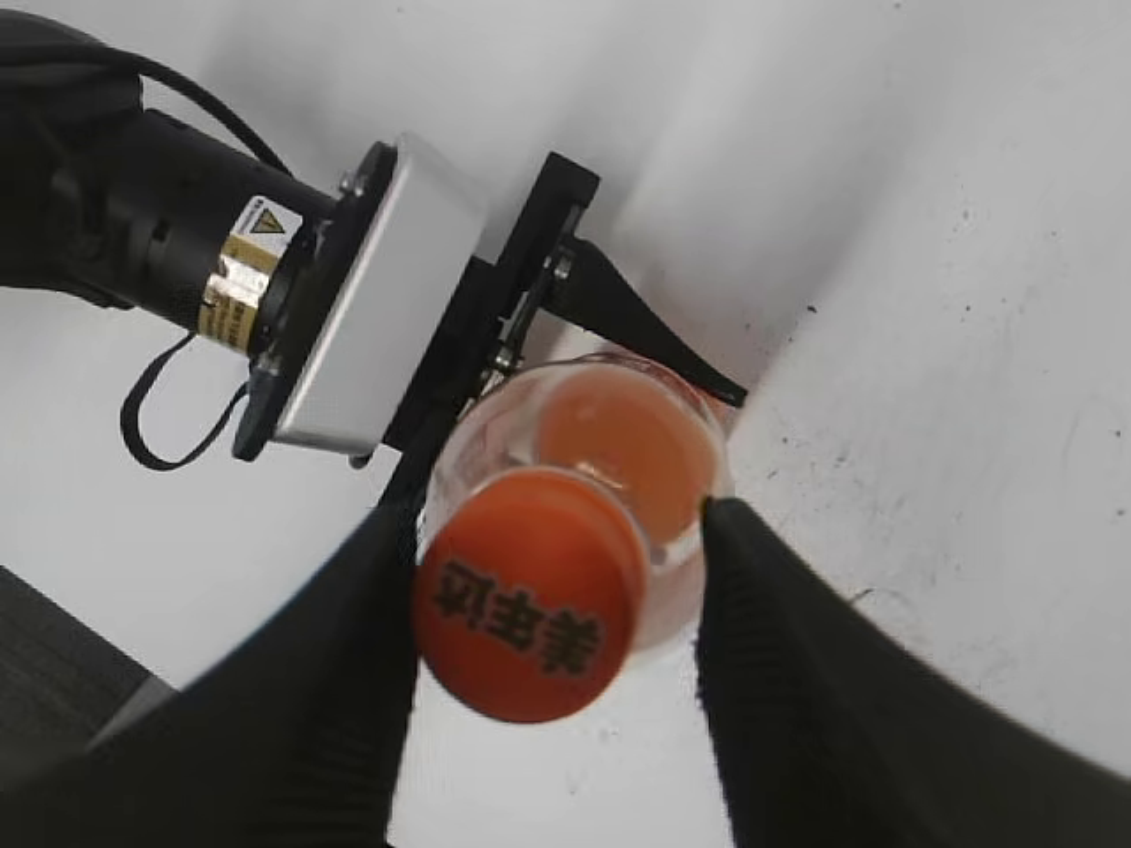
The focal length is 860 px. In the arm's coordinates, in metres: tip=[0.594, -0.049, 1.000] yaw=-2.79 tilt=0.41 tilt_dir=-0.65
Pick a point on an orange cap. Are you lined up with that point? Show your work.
Orange cap: at (527, 592)
Spot straight below the gripper: (561, 572)
Offset right in the picture ~ -0.002 m
Offset up in the picture ~ 0.001 m
Picture right, in the arm's axes = (cos(yaw), sin(yaw)) = (cos(-2.79), sin(-2.79)) = (-0.939, -0.344)
Picture up, in the arm's axes = (-sin(yaw), cos(yaw)) = (0.344, -0.939)
Move = offset right * picture right + offset up * picture up = -0.002 * (-0.939, -0.344) + 0.001 * (0.344, -0.939) = (0.002, 0.000) m
New position = tip + move = (0.594, -0.049) + (0.002, 0.000) = (0.596, -0.049) m
Distance to move = sqrt(0.002**2 + 0.000**2) = 0.002 m
Lined up (within 0.02 m)? 0.002 < 0.02, so yes
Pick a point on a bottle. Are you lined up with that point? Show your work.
Bottle: at (571, 481)
Spot straight below the gripper: (561, 572)
Offset right in the picture ~ 0.002 m
Offset up in the picture ~ 0.013 m
Picture right, in the arm's axes = (cos(yaw), sin(yaw)) = (cos(-2.79), sin(-2.79)) = (-0.939, -0.344)
Picture up, in the arm's axes = (-sin(yaw), cos(yaw)) = (0.344, -0.939)
Move = offset right * picture right + offset up * picture up = 0.002 * (-0.939, -0.344) + 0.013 * (0.344, -0.939) = (0.003, -0.013) m
New position = tip + move = (0.594, -0.049) + (0.003, -0.013) = (0.597, -0.062) m
Distance to move = sqrt(0.003**2 + (-0.013)**2) = 0.013 m
Lined up (within 0.02 m)? 0.013 < 0.02, so yes
